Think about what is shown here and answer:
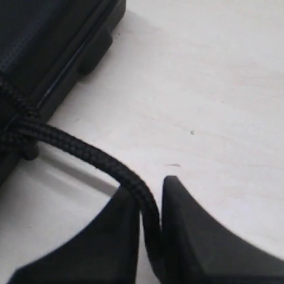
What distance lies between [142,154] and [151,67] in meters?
0.059

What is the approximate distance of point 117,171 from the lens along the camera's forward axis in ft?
0.352

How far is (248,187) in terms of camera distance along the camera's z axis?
16.2cm

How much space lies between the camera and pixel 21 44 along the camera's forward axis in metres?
0.119

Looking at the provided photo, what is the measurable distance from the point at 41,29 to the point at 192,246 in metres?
0.107

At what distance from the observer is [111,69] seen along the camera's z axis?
18.6 centimetres

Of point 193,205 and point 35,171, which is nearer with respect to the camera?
point 193,205

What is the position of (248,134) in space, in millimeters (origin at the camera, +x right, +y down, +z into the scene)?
(62, -4, 171)

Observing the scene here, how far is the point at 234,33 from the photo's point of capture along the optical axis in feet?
0.639

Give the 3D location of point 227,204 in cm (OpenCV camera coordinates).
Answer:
(4.6, 3.3, 15.9)

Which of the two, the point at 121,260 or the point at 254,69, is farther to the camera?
the point at 254,69

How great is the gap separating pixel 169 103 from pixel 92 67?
52 millimetres

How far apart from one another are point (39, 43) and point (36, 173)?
7.4cm

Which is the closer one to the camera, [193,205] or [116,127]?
[193,205]

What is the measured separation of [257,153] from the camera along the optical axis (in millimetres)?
168

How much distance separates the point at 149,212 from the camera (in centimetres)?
10.9

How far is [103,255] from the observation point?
6.3 centimetres
